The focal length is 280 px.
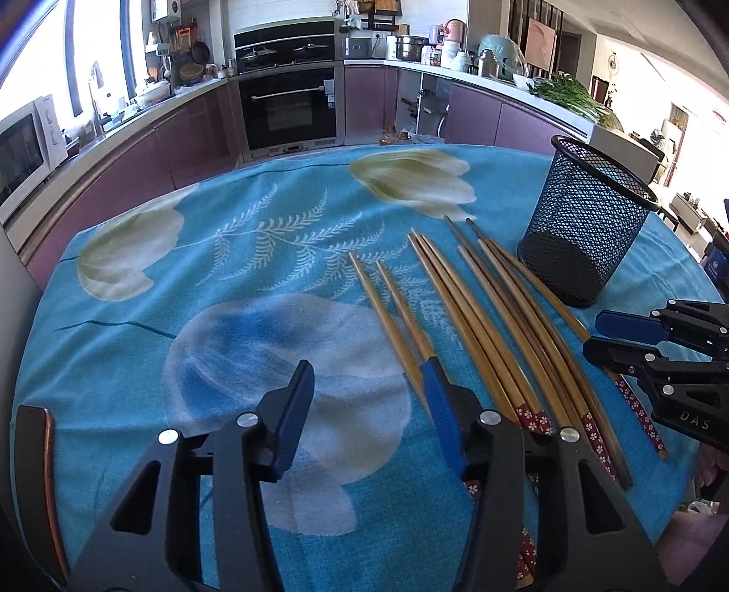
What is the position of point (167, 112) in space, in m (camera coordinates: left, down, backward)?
(0.753, -0.686, -0.681)

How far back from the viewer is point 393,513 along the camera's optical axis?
8.9 centimetres

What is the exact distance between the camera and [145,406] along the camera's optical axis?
108 millimetres

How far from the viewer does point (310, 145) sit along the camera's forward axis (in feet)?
6.88

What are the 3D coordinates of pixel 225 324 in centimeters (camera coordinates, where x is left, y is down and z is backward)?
(8.2, 1.8, -14.7)

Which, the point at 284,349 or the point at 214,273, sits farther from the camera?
the point at 214,273

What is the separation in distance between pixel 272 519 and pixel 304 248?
0.17 m

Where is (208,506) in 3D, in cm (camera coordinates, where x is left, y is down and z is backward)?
(7.0, 9.3, -8.1)

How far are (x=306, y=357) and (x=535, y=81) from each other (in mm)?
1098

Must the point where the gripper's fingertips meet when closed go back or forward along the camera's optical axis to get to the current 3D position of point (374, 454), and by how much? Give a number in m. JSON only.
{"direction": "back", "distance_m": 0.024}

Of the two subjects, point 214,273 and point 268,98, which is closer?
point 214,273

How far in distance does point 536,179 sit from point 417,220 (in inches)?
7.76

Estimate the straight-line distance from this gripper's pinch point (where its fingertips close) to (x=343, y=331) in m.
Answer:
0.03

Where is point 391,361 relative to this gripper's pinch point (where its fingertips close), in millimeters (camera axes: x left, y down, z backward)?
(-12, -1, -7)

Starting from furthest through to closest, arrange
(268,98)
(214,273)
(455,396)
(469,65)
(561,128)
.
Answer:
(268,98) → (469,65) → (561,128) → (214,273) → (455,396)

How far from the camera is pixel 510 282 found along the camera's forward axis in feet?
0.56

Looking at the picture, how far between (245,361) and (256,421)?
0.07 m

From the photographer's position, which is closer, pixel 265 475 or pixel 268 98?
pixel 265 475

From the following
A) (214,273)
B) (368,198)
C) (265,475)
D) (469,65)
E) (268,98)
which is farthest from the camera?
(268,98)

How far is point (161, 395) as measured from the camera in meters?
0.12

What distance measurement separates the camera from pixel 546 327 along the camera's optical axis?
14.8 cm

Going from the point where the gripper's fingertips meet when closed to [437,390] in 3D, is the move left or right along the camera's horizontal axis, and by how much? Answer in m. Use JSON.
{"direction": "right", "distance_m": 0.025}

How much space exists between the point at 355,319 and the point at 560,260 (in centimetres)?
13.9

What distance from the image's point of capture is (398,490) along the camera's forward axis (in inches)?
3.78

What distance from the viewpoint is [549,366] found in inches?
5.06

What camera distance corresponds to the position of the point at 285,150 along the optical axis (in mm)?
2066

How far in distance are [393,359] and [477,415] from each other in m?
0.07
